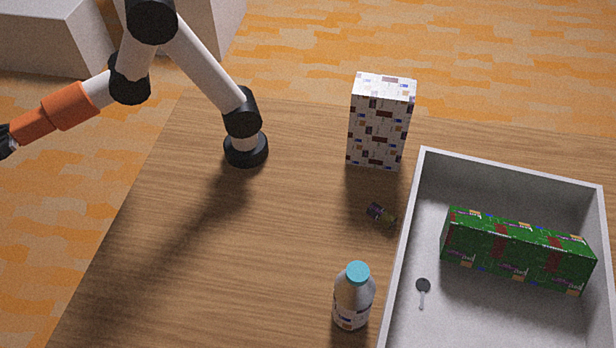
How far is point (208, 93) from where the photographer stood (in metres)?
0.708

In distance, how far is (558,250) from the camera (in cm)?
63.1

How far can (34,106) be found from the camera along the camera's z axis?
2.018 meters

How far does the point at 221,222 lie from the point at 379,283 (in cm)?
29.2

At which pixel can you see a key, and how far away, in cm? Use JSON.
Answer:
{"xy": [423, 289], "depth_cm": 68.7}

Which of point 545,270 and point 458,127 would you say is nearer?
point 545,270

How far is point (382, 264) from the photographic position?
2.365 feet

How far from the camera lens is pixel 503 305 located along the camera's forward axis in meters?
0.673

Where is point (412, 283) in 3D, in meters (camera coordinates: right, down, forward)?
(0.167, 0.174, 0.697)

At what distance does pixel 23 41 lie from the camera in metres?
2.016

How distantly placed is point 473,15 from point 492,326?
88.38 inches

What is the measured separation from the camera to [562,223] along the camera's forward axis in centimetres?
76.6

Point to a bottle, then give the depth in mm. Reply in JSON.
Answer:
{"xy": [353, 297], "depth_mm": 565}

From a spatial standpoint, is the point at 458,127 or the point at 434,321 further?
the point at 458,127

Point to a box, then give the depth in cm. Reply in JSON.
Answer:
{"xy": [516, 251], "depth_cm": 64.8}

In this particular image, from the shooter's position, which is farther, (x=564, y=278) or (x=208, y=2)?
(x=208, y=2)

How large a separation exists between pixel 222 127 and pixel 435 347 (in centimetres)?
58.2

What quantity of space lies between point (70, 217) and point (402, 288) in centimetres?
140.1

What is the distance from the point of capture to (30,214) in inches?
64.69

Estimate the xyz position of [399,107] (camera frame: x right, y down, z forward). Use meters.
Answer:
(0.151, -0.109, 0.720)
